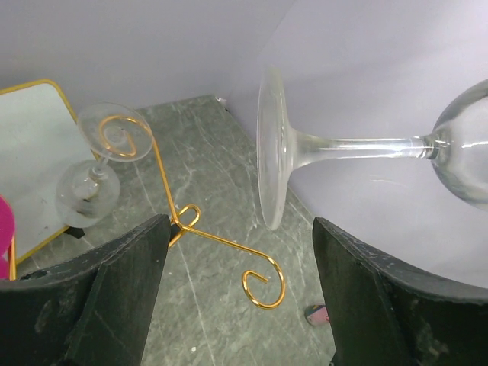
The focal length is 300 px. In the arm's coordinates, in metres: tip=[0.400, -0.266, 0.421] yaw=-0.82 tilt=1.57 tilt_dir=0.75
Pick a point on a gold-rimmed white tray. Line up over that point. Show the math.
Gold-rimmed white tray: at (41, 140)
Where the gripper would land: (98, 355)
Offset right in the picture ≈ -0.176 m
Offset up in the picture ≈ 0.245 m
Picture right, in the arm's axes = (cos(yaw), sin(yaw)) = (cos(-0.82), sin(-0.82)) = (0.682, -0.731)
Picture up, in the arm's axes = (-sin(yaw), cos(yaw)) = (0.731, 0.682)
Move = offset right * picture right + offset up * picture up = -0.176 * (0.682, -0.731) + 0.245 * (0.731, 0.682) = (0.059, 0.296) m
Goal = tip + move = (0.400, -0.266) + (0.059, 0.296) = (0.459, 0.030) m
Distance to move = sqrt(0.059^2 + 0.296^2) = 0.302 m
Already lined up (within 0.02 m)? 0.302 >= 0.02, so no
